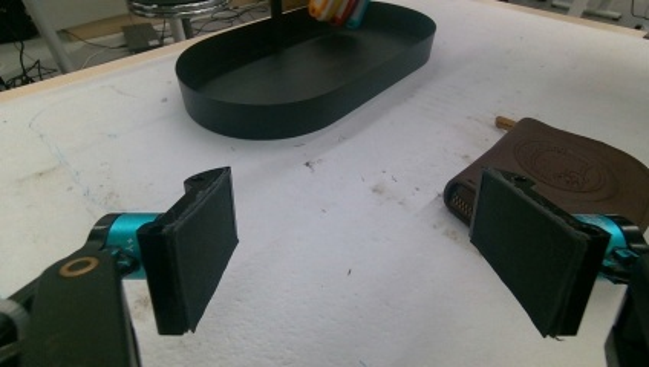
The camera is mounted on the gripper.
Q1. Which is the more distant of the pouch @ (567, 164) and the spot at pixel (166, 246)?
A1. The pouch @ (567, 164), it's more distant.

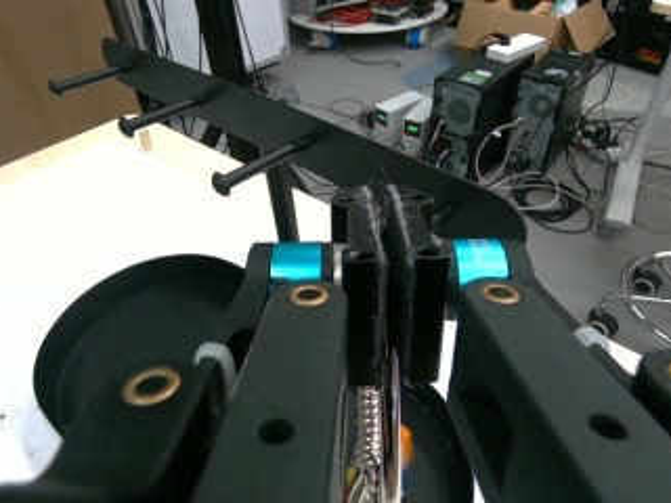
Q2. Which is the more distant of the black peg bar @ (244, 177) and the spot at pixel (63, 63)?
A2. The spot at pixel (63, 63), it's more distant.

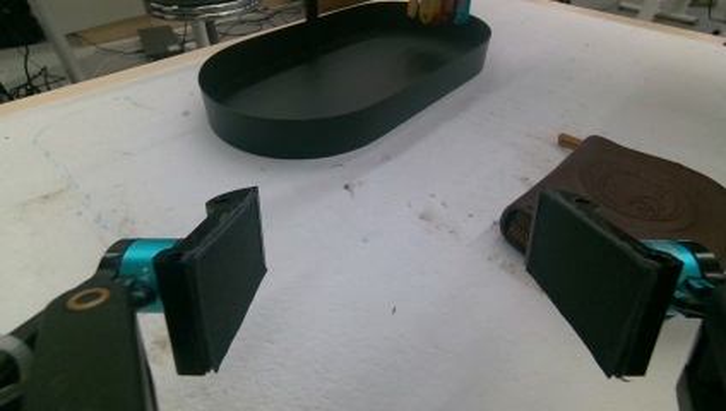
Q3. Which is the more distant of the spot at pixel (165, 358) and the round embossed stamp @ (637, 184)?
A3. The round embossed stamp @ (637, 184), it's more distant.

